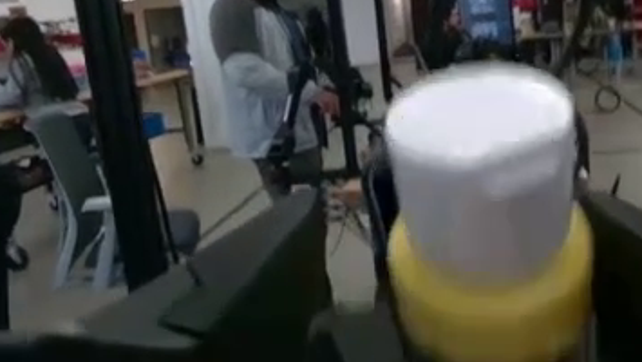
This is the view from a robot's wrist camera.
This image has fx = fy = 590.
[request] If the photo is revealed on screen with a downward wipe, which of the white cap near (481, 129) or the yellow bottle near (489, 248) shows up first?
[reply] the white cap
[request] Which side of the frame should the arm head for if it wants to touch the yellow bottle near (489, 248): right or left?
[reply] right
